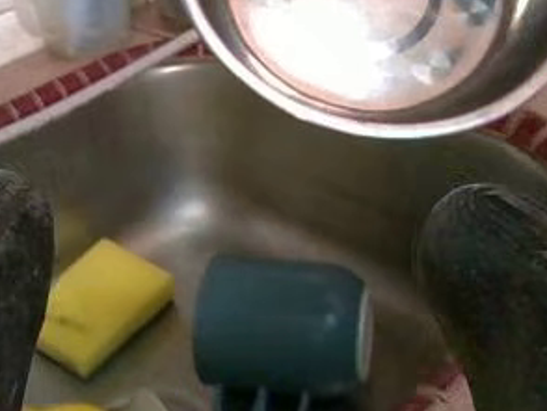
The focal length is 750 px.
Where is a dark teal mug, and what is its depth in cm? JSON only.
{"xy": [281, 324], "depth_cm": 41.5}
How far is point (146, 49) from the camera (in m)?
0.541
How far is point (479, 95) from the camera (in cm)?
25.7
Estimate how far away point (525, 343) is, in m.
0.076
